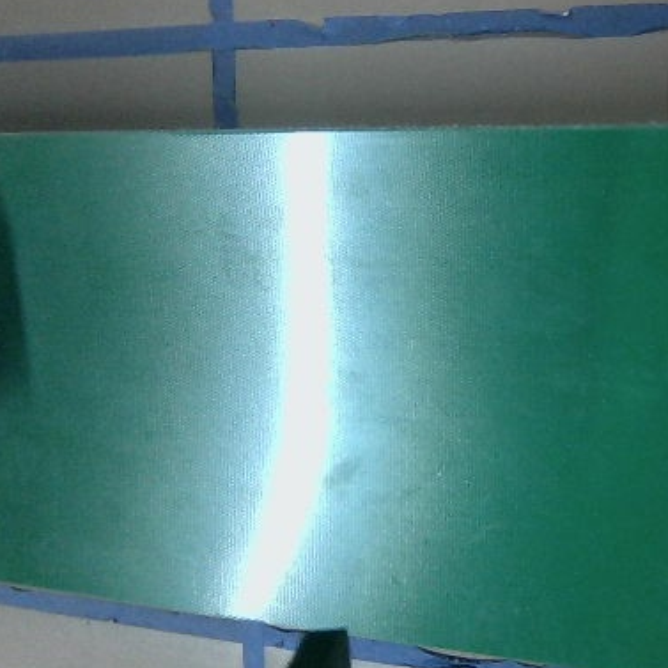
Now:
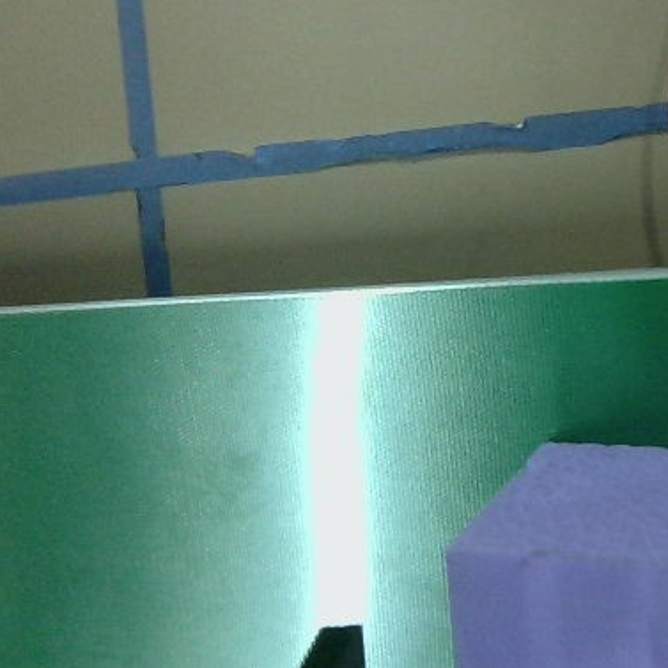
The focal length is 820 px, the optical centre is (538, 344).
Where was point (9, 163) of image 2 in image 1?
[94, 19]
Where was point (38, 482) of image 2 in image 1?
[129, 284]
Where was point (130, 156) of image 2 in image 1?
[208, 20]
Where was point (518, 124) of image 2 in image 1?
[564, 12]
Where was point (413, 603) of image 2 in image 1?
[452, 397]
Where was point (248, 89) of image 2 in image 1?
out of view
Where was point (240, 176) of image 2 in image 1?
[308, 44]
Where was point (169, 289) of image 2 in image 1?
hidden
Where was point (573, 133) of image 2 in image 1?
[611, 24]
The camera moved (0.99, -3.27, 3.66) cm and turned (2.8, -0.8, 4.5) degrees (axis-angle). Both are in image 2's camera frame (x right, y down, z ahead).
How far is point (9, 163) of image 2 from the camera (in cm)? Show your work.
Same point in image 1: (94, 19)
Lens distortion: small
Without the rotation = (94, 19) rotated by (-2.8, 0.8, -4.5) degrees = (94, 101)
Disparity in x = 94 − 9 = 85 px
Pixels from centre = 94 − 538 = -444 px
Depth = (focal length × move right − pixels from centre × move ahead) / disparity = (820 × 0.99 − (-444) × 3.66) / 85 = (811.8 − (-1625.04)) / 85 = 2436.84 / 85 = 28.7 cm
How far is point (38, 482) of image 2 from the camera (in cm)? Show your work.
Same point in image 1: (129, 284)
Lens distortion: small
Without the rotation = (129, 284) rotated by (-2.8, 0.8, -4.5) degrees = (142, 356)
Disparity in y = 356 − 482 = -126 px
Pixels from centre = 356 − 344 = 12 px
Depth = (focal length × move down − pixels from centre × move ahead) / disparity = (820 × (-3.27) − 12 × 3.66) / (-126) = (-2681.4 − 43.92) / (-126) = -2725.32 / (-126) = 21.6 cm
